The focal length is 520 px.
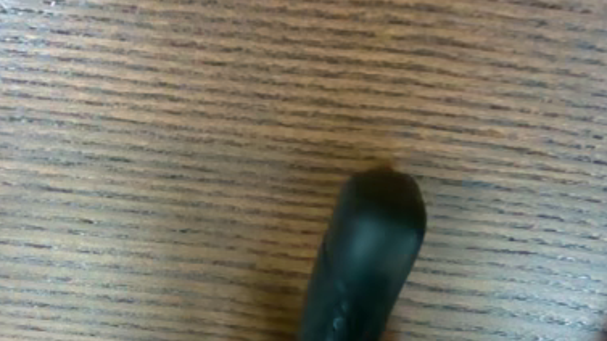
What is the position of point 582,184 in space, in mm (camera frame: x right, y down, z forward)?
(42, 2, 79)

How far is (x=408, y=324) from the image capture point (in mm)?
91

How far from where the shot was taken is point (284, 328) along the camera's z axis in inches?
3.67

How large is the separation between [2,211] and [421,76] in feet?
0.237

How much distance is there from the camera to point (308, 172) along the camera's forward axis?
0.081m

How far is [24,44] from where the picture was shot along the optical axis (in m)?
0.077

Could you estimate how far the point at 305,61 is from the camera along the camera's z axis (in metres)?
0.076

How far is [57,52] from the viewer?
0.077 m

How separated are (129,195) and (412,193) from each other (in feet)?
0.150

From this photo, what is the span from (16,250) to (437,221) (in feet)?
0.239

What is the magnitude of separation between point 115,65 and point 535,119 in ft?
0.202

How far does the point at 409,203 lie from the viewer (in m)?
0.075

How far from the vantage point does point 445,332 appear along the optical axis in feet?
0.299

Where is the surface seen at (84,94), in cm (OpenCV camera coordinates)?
(-3.3, -1.1, 7.9)

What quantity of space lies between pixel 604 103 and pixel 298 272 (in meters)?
0.053

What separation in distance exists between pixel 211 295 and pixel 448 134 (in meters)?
0.049

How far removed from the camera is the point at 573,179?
0.259ft

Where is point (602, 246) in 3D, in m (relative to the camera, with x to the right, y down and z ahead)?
(0.048, 0.012, 0.083)
